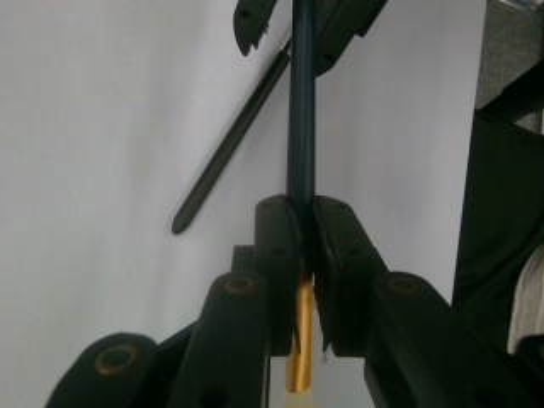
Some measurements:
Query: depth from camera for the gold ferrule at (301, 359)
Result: 9.7cm
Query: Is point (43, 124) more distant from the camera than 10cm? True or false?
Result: true
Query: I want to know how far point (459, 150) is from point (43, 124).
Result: 21.6cm
